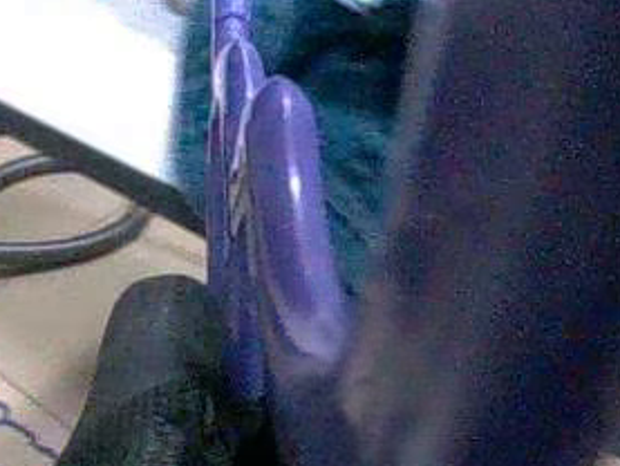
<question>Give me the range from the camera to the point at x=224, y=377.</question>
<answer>The depth is 3 inches.</answer>
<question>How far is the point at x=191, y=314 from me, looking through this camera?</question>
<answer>Depth: 3 inches.</answer>
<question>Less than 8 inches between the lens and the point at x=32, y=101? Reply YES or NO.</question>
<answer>NO</answer>
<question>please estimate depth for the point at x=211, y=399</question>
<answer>That's 3 inches.</answer>
